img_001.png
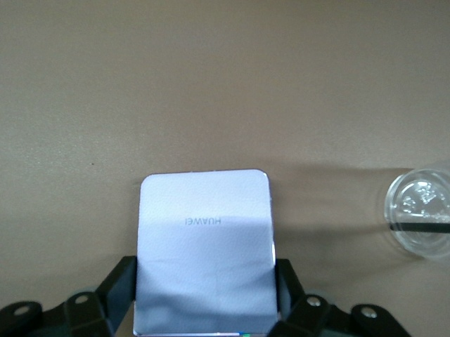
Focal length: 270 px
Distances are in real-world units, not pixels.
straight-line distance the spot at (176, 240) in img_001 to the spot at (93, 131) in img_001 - 9 cm
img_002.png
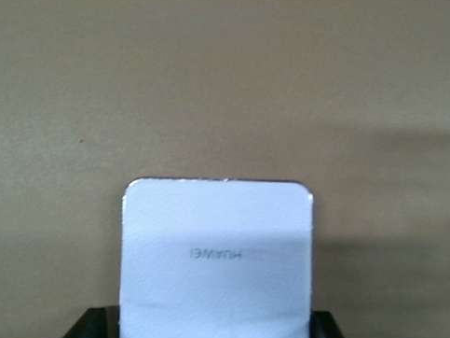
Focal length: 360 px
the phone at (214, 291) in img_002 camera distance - 14 cm
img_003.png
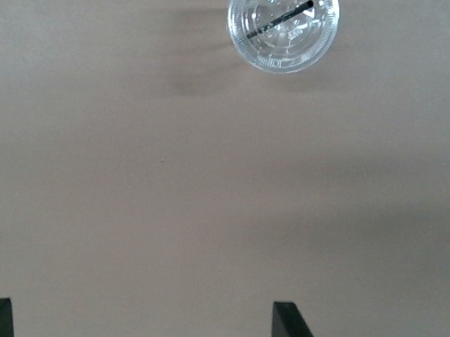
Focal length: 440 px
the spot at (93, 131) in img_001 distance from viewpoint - 17 cm
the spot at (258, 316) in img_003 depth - 61 cm
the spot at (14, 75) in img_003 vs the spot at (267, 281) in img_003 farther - The spot at (267, 281) in img_003
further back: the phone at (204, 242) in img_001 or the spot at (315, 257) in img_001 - The spot at (315, 257) in img_001
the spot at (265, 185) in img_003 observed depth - 57 cm
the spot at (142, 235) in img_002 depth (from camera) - 14 cm
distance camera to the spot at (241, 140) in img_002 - 16 cm
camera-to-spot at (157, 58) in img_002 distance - 16 cm
